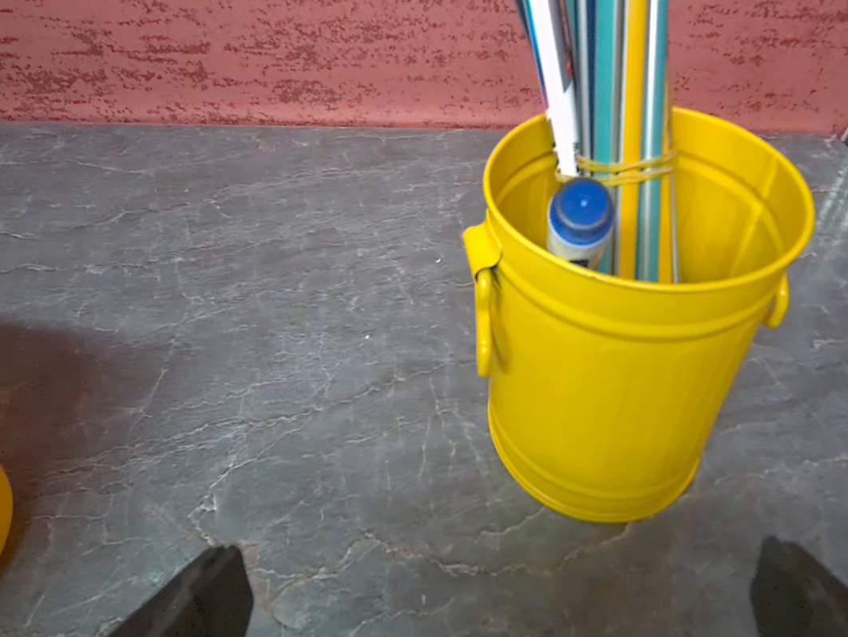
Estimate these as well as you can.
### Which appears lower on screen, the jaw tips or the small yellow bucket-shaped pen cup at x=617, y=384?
The jaw tips.

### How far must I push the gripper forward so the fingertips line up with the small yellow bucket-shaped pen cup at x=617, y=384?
About 61 mm.

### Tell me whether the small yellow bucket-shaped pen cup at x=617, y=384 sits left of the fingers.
No.

